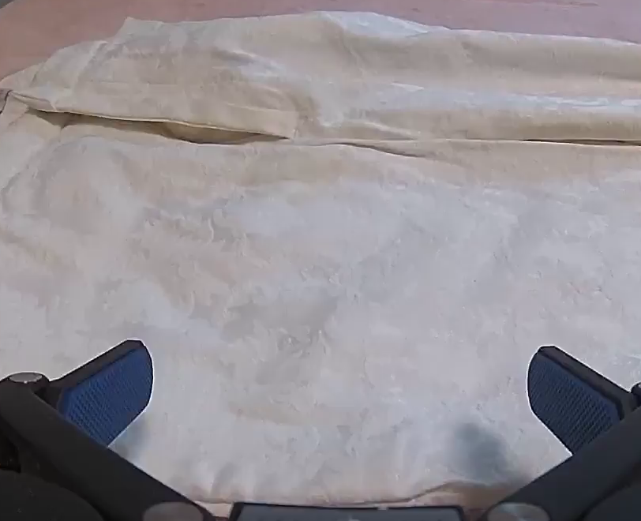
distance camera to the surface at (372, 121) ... 11 in.
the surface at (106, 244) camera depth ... 9 in.
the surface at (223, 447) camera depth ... 7 in.
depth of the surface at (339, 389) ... 7 in.
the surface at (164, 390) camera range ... 7 in.
